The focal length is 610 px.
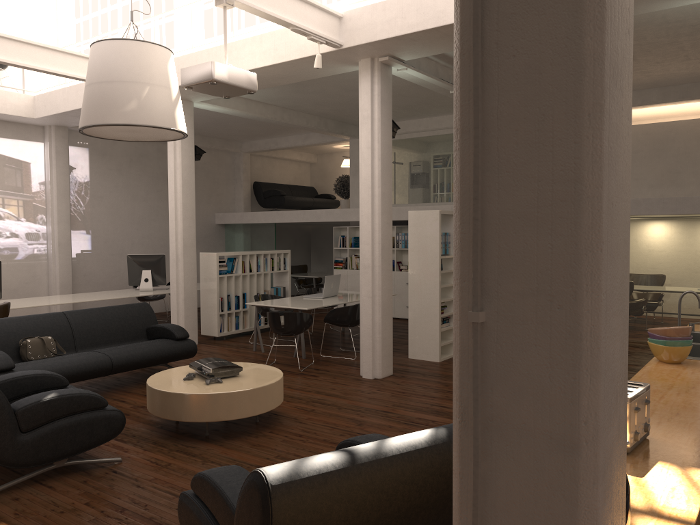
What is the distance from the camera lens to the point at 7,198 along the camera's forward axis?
1439 cm

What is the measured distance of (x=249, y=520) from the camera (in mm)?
3049

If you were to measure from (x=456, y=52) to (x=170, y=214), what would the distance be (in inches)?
444

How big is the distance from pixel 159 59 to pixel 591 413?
24.8ft

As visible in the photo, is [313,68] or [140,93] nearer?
[140,93]

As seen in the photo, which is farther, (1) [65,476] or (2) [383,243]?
(2) [383,243]

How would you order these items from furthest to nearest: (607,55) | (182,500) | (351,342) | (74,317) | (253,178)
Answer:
(253,178) > (351,342) > (74,317) > (182,500) > (607,55)

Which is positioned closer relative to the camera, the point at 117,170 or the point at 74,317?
the point at 74,317

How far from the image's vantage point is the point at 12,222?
14.5 m

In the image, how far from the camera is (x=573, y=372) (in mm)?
1546

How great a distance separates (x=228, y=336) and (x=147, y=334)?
3.51 m

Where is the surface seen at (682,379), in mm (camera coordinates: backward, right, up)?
(-4637, 2544, -891)

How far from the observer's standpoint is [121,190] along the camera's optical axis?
1683cm

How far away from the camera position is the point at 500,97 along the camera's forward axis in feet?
5.35

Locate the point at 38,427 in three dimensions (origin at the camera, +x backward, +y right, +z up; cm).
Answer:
(-553, -284, -151)

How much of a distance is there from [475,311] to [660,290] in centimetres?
1237

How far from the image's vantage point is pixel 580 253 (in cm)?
153

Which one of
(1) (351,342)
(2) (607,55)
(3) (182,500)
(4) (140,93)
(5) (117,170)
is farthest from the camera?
(5) (117,170)

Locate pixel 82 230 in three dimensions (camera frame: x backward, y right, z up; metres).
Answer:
(-15.92, -7.03, 0.85)

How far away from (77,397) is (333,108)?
412 inches

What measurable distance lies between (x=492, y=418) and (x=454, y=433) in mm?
148

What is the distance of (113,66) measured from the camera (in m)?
7.52

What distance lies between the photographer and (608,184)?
1.56m
